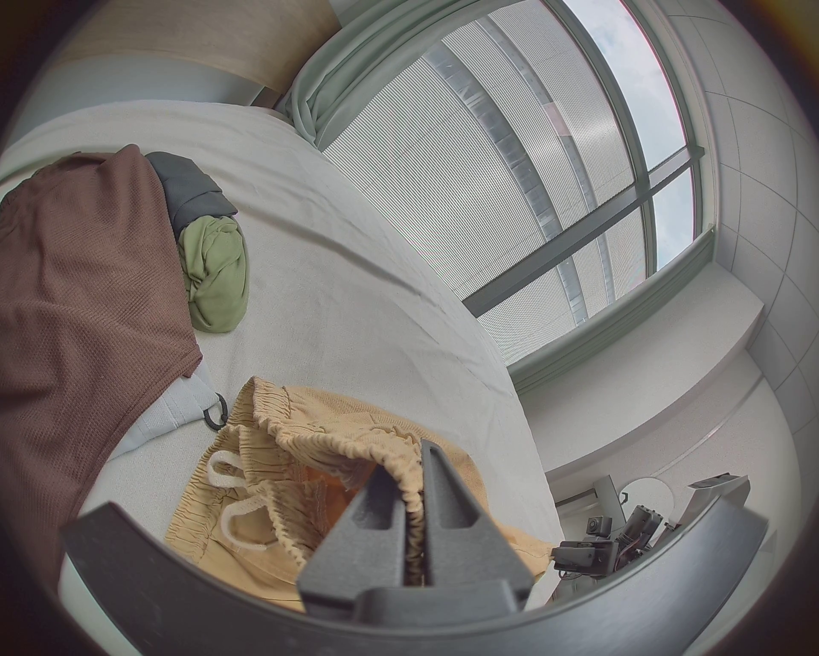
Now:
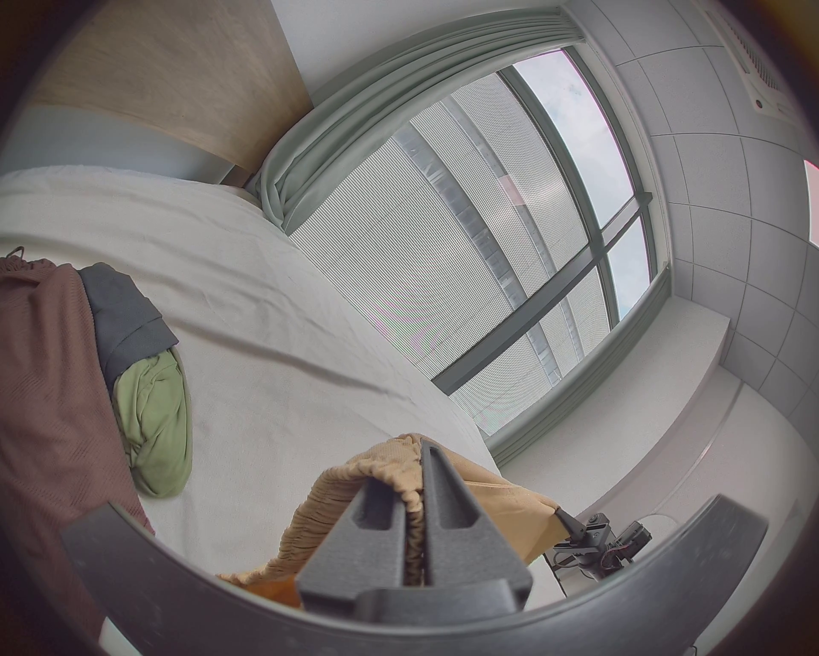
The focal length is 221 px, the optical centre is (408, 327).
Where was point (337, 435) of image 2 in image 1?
[375, 313]
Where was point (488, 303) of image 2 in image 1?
[524, 227]
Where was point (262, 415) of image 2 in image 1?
[310, 282]
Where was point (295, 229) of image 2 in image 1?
[328, 145]
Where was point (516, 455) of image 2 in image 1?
[537, 385]
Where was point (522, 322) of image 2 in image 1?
[554, 253]
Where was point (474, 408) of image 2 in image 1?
[500, 333]
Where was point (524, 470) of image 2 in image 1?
[541, 402]
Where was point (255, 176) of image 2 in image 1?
[285, 96]
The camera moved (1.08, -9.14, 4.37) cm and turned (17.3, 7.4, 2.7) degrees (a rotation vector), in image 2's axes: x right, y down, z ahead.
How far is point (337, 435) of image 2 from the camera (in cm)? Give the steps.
Match in image 1: (375, 313)
Lens distortion: too large to triangulate
Estimated depth ≈ 37.4 cm
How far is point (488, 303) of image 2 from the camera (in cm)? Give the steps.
Match in image 1: (524, 227)
Lens distortion: too large to triangulate
Estimated depth ≈ 137.4 cm
